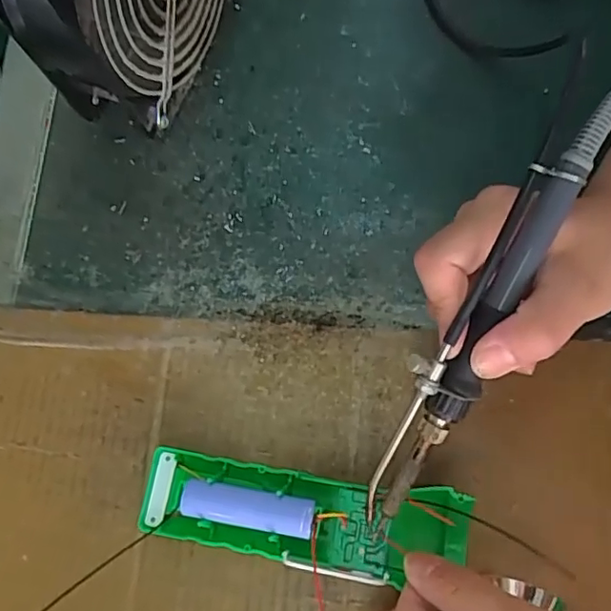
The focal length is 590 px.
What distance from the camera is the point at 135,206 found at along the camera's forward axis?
354 mm

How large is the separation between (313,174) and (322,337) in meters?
0.101

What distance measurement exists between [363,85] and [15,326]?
24.9cm

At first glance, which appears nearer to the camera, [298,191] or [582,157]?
[582,157]

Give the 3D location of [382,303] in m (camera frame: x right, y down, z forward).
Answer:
(0.044, -0.001, 0.332)

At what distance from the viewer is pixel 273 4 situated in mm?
371

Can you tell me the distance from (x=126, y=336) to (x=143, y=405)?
0.040 meters

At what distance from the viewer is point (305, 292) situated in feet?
1.108

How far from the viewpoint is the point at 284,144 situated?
35.8 cm

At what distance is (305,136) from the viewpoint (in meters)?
0.358

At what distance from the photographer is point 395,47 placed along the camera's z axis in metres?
0.364

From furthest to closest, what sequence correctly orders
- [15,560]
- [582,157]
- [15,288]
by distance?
1. [15,288]
2. [15,560]
3. [582,157]

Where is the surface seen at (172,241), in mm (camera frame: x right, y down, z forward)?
(-79, -38, 349)

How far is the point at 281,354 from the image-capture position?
12.76 inches

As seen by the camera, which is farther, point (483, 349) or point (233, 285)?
point (233, 285)

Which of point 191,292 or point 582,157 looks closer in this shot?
point 582,157

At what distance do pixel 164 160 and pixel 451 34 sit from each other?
195 mm

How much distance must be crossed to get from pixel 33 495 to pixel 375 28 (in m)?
0.337

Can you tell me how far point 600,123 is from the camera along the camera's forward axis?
22.4 cm

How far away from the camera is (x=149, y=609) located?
0.296m

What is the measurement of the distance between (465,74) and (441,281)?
0.585 ft

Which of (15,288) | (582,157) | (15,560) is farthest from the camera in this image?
(15,288)

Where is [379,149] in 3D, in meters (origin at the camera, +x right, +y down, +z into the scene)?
(0.045, -0.094, 0.352)
